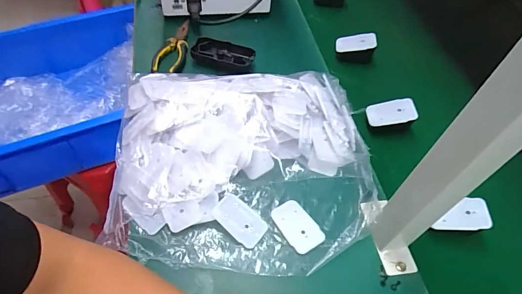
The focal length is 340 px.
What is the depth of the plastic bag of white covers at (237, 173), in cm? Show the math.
Edges: (112, 187), (377, 187)
True size: about 35.8 cm
Size in pixels = 377 - 112 = 265 px
Depth = focal length * true size / size in pixels = 340 * 35.8 / 265 = 45.9 cm
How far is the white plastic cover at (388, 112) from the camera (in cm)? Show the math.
Edges: (367, 119), (416, 108)
True size: about 7.8 cm
Size in pixels = sqrt((416 - 367)^2 + (119 - 108)^2) = 50 px
Depth = focal length * true size / size in pixels = 340 * 7.8 / 50 = 53.0 cm
